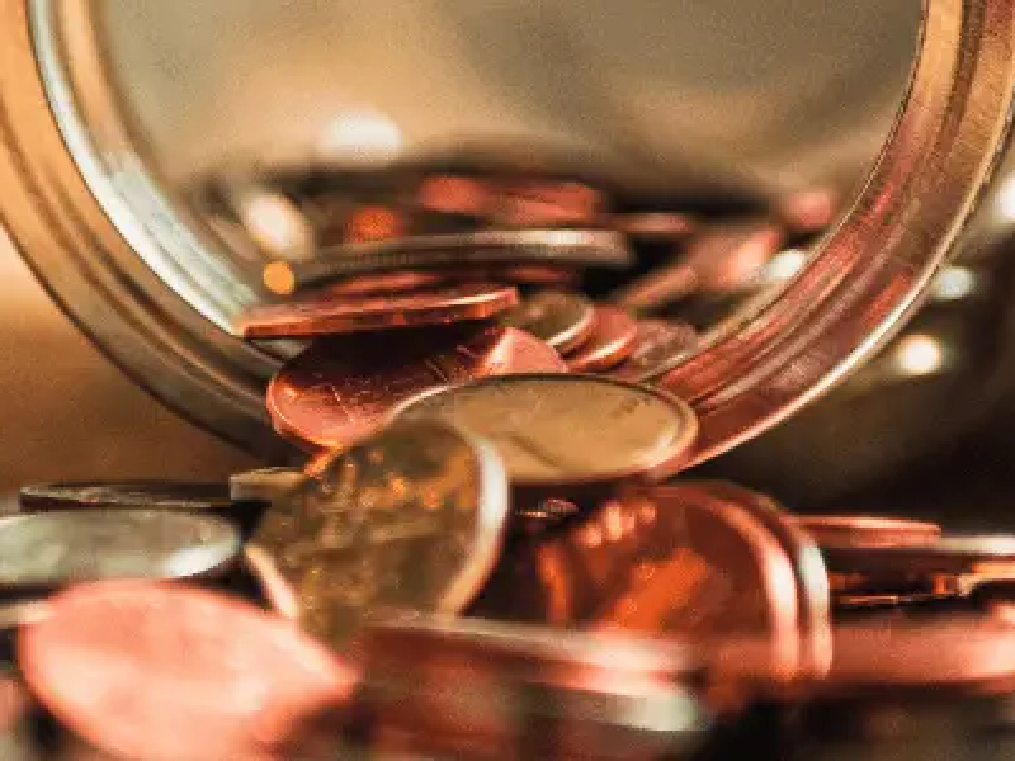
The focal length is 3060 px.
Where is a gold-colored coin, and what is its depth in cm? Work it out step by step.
Position in the image: (384, 531)
Edges: (267, 589), (503, 473)
Size in pixels = √((503 - 267)² + (589 - 473)²) = 263 px
True size ≈ 1.6 cm
Depth = focal length · true size / size in pixels = 3060 · 1.6 / 263 = 18.6 cm
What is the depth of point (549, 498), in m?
0.19
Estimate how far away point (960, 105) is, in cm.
20.1
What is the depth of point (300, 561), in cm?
18.8
